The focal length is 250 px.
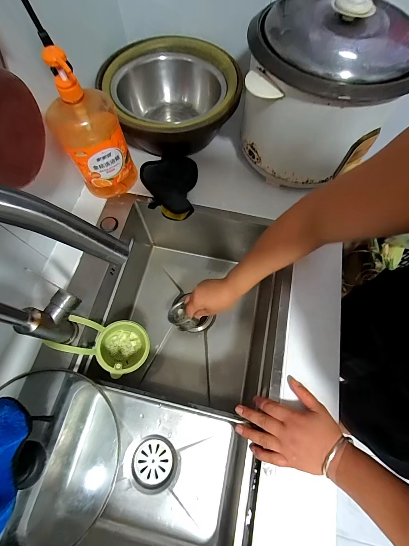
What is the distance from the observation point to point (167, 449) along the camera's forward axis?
496 millimetres

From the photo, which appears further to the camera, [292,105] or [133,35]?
[133,35]

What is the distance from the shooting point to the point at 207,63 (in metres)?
0.616

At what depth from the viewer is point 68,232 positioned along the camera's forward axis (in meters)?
0.185

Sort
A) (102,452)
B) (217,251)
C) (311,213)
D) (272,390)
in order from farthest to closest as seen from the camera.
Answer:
(217,251) → (102,452) → (272,390) → (311,213)

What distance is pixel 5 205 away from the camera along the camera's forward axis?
0.500 feet

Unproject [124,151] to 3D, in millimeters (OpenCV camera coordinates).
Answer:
(-165, -248, 516)

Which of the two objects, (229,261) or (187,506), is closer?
(187,506)

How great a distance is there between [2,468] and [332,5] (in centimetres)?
78.1

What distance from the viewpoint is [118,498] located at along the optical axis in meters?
0.458

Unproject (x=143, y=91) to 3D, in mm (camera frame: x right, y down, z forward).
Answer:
(-148, -443, 616)

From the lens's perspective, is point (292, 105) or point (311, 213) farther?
point (292, 105)

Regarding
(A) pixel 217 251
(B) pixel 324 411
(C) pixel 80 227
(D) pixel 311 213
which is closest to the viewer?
(C) pixel 80 227

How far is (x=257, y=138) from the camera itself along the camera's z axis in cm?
51.6

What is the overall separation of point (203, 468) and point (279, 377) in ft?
0.766

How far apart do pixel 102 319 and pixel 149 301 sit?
184 mm

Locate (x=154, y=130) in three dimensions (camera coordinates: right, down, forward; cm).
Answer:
(-9.9, -28.3, 50.1)

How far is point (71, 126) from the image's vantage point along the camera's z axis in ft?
1.427

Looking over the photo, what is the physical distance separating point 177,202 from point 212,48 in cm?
38.3

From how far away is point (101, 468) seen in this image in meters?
0.513

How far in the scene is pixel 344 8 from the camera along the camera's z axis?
38.4cm

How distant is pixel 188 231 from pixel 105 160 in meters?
0.249

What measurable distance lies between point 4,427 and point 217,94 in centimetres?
73.7
